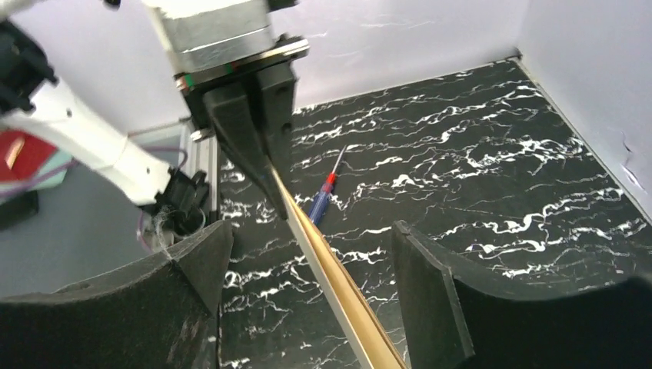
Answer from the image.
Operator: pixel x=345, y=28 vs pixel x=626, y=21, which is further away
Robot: pixel x=345, y=28
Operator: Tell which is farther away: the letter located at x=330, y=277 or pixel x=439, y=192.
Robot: pixel x=439, y=192
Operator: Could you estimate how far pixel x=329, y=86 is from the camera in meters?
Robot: 0.794 m
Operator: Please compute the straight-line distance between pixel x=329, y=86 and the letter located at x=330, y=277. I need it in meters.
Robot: 0.662 m
